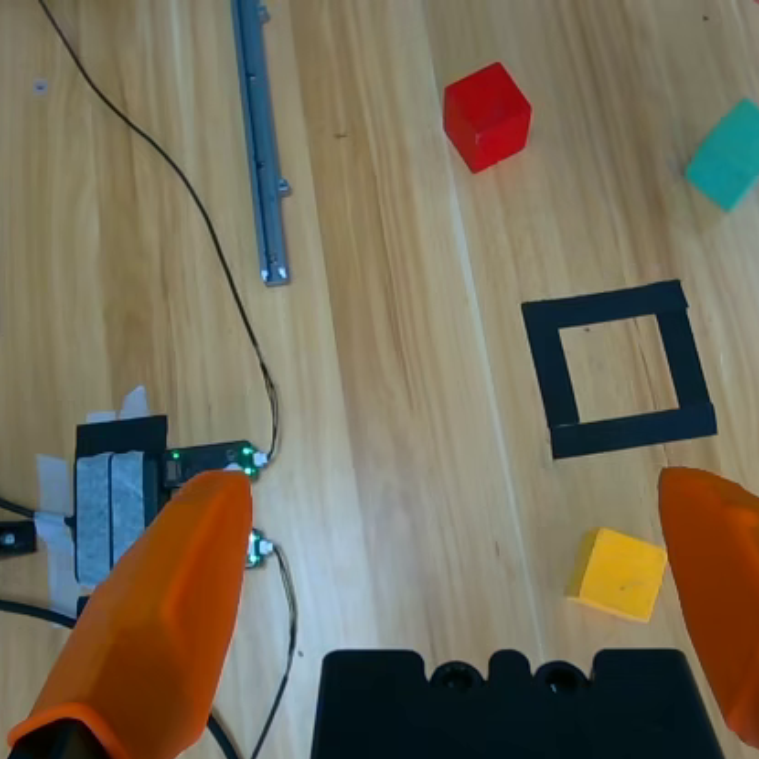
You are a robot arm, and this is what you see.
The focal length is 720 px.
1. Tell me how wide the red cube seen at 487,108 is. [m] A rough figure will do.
0.05
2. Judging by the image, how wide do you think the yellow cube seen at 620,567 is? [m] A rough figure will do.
0.04
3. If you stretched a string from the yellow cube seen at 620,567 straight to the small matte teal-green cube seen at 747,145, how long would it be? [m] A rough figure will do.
0.27
